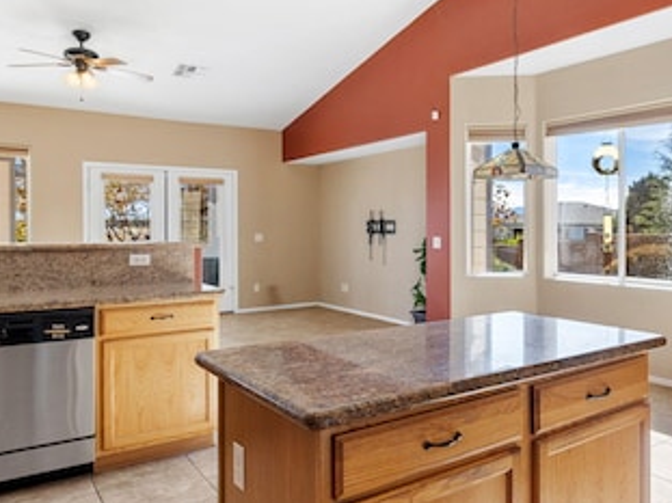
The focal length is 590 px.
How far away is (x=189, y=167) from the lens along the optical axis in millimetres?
8578

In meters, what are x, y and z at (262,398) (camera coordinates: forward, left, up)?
(1.45, 0.16, -0.35)

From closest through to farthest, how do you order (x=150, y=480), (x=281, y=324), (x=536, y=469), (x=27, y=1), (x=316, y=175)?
(x=536, y=469), (x=150, y=480), (x=27, y=1), (x=281, y=324), (x=316, y=175)

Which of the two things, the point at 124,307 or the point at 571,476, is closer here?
the point at 571,476

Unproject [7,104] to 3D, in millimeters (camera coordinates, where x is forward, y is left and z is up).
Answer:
(7527, 3730, 1738)

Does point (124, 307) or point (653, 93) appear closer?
point (124, 307)

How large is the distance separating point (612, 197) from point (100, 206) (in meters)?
6.33

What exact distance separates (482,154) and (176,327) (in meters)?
3.42

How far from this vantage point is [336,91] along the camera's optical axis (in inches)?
300

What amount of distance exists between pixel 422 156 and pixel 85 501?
532cm

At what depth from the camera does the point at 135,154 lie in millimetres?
8236

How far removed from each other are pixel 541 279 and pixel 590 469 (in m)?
3.76

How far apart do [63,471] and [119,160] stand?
5499 mm

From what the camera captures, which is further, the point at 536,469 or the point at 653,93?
the point at 653,93

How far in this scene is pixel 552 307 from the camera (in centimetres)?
520

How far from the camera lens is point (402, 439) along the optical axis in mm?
1391

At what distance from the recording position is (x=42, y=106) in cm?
770

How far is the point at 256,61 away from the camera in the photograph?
6629mm

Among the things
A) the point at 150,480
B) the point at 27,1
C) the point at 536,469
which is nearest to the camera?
the point at 536,469

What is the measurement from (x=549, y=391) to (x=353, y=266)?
697 centimetres

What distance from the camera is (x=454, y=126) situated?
5528 millimetres

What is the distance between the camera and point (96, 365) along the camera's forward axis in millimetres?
3327

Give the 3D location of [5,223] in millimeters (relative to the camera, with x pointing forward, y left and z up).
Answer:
(7617, 3773, 351)
